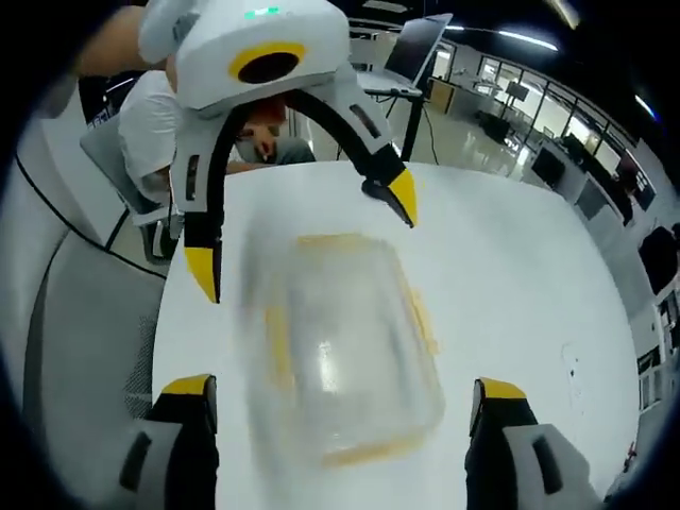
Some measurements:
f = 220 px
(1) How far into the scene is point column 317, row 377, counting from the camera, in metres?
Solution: 0.201 m, roughly.
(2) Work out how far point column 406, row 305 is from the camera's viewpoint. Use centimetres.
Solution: Point column 406, row 305 sits about 25.1 cm away.
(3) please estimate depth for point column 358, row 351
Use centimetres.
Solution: About 21.8 cm.
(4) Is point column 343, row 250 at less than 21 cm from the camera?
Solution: no
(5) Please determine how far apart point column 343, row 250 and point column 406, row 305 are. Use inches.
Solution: Estimated: 4.2 in.
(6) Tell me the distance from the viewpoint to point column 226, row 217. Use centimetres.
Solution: It's roughly 32.0 cm from the lens.
